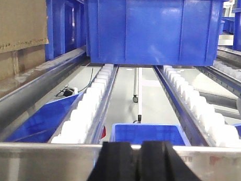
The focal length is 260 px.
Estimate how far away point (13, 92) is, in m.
0.339
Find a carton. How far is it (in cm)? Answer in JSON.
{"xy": [2, 17], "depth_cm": 36.1}
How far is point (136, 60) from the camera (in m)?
0.658
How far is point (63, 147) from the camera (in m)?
0.176
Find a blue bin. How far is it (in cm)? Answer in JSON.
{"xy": [154, 25], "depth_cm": 64.8}
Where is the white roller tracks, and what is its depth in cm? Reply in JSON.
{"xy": [89, 109], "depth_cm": 33.6}
